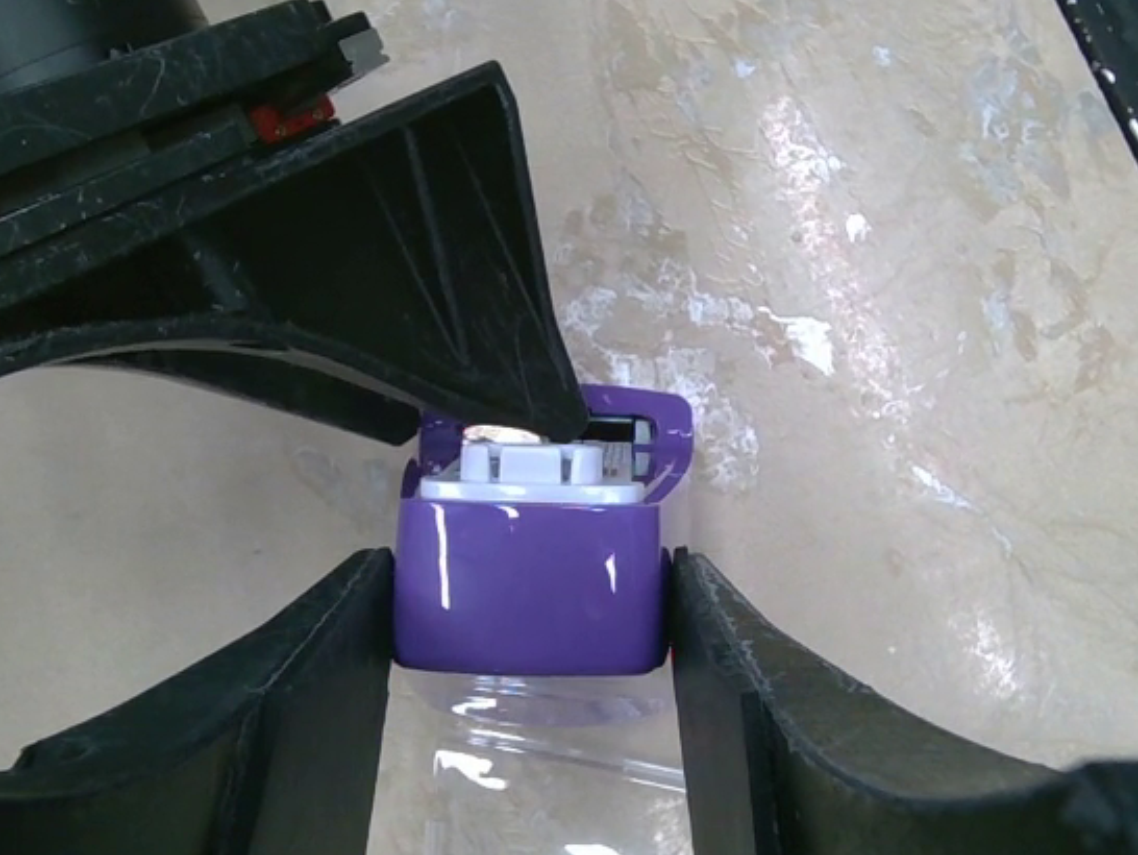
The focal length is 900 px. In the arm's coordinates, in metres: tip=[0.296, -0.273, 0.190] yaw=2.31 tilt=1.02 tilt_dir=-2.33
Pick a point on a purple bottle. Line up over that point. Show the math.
Purple bottle: pixel (545, 526)
Going straight down, the gripper lands at: (532, 582)
Offset right in the image ≈ 0.005 m
Offset up in the image ≈ 0.008 m
Image right, in the arm's axes = (cos(yaw), sin(yaw)) = (cos(2.31), sin(2.31)) = (-0.674, 0.739)
Image up, in the arm's axes = (-sin(yaw), cos(yaw)) = (-0.739, -0.674)
Move = offset right * image right + offset up * image up = 0.005 * (-0.674, 0.739) + 0.008 * (-0.739, -0.674) = (-0.009, -0.002) m
Target = tip + move = (0.296, -0.273) + (-0.009, -0.002) = (0.287, -0.275) m
Distance to move = sqrt((-0.009)^2 + (-0.002)^2) = 0.009 m
Lined up to begin with (within 0.02 m)? 0.009 < 0.02, so yes
